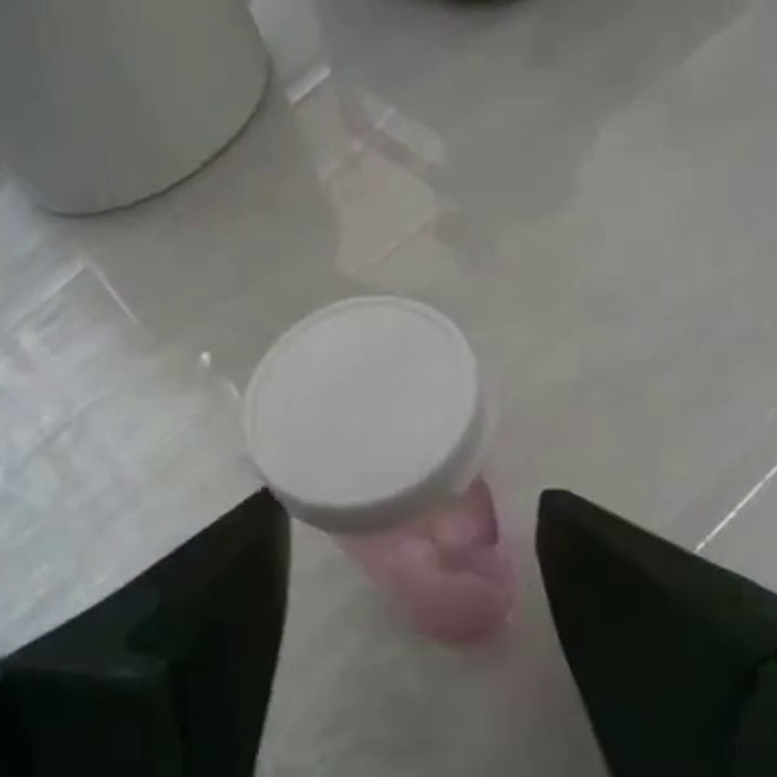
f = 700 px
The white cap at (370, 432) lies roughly 1.5 in from the fingertips.
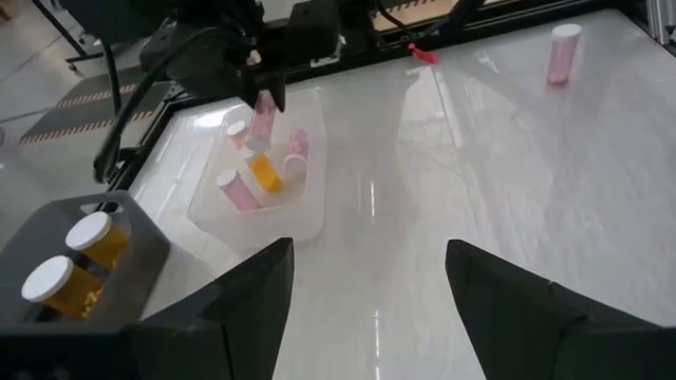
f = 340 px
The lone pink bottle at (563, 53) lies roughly 15.4 in from the fingertips.
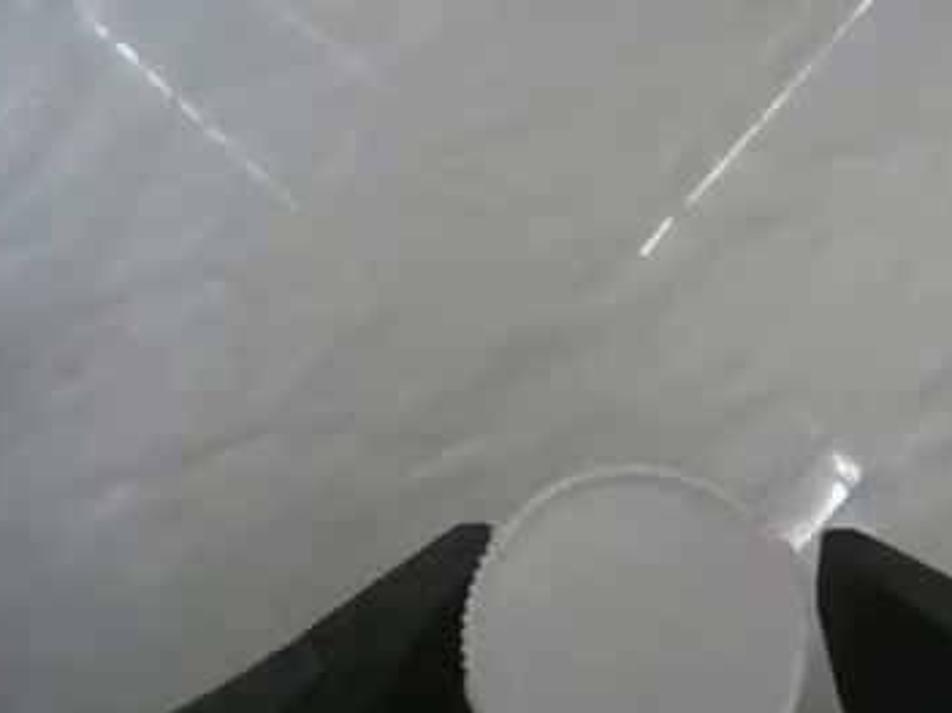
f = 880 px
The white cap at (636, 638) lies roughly 1.5 in from the fingertips.
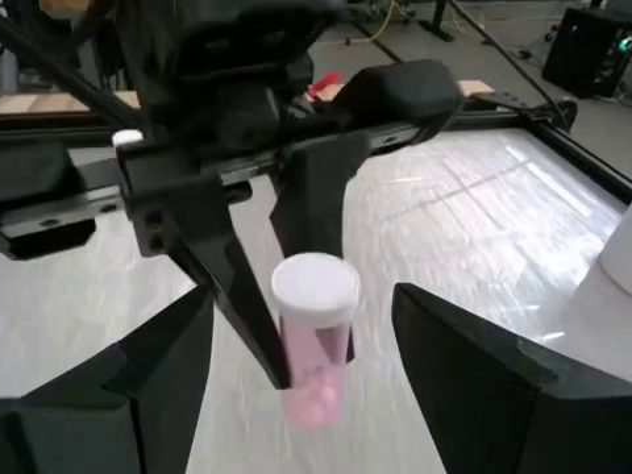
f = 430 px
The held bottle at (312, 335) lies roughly 0.7 in from the fingertips.
